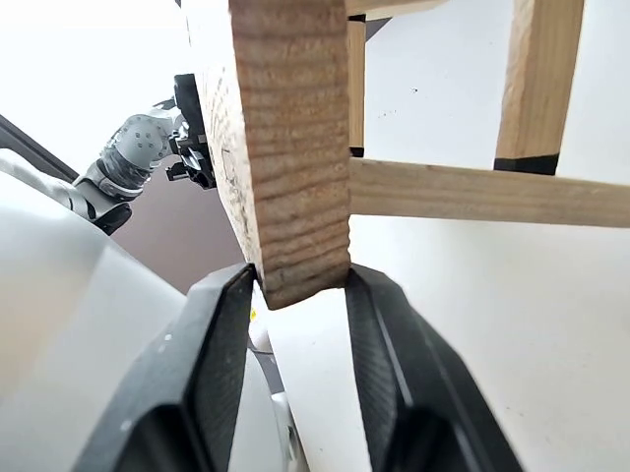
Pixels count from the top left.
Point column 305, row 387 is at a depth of 29.7 centimetres.
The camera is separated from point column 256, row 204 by 7.9 centimetres.
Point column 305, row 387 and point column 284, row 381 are 3.2 centimetres apart.
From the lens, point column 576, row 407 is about 16.5 centimetres away.
